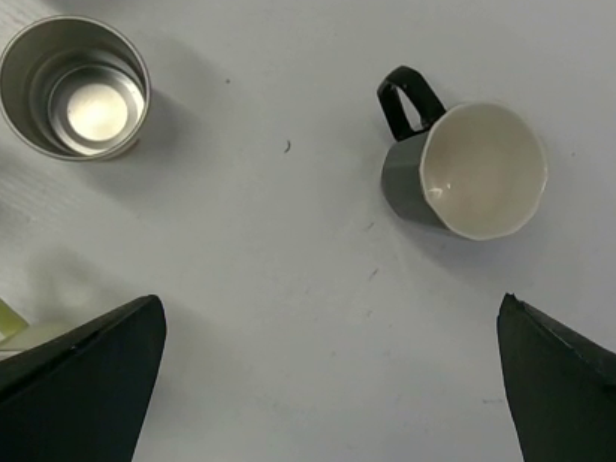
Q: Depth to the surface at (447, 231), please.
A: 13.7 inches
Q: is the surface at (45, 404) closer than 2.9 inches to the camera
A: no
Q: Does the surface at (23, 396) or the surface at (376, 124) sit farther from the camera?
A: the surface at (376, 124)
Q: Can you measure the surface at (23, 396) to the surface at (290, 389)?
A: 14.3 inches
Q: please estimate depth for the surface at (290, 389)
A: 17.3 inches
